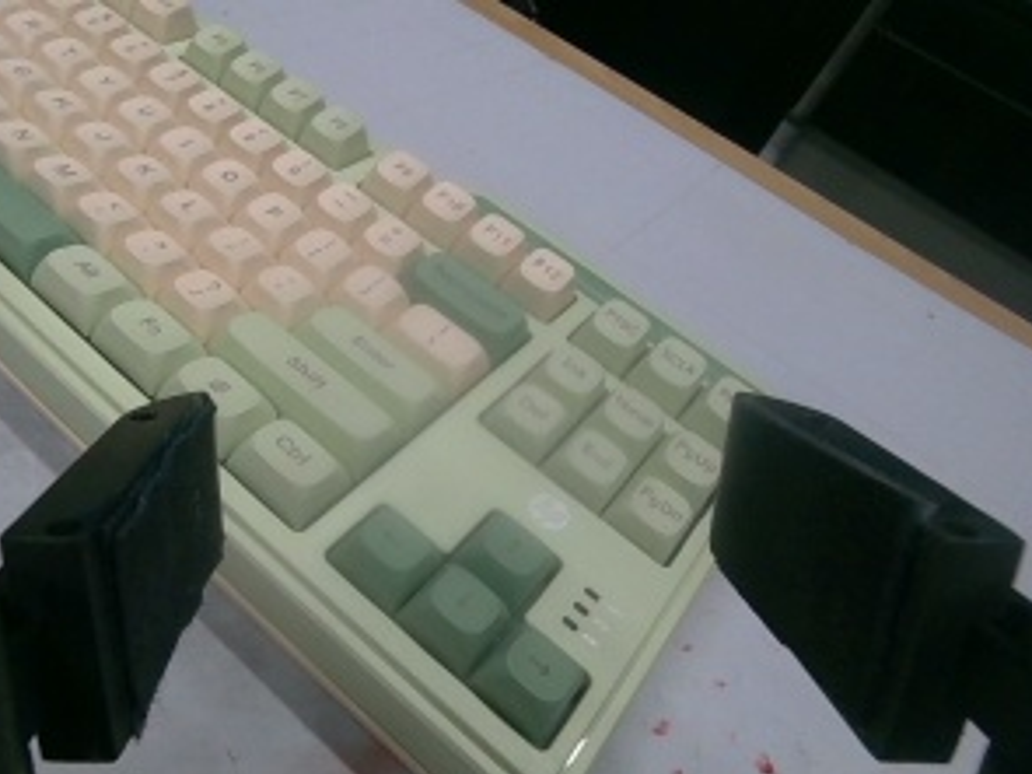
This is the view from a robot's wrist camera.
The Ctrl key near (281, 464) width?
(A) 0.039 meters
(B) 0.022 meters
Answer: B
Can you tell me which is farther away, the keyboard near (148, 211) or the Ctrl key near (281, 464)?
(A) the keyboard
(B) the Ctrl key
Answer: A
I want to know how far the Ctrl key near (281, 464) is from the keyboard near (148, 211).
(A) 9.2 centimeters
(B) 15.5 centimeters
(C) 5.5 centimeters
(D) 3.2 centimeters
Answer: A
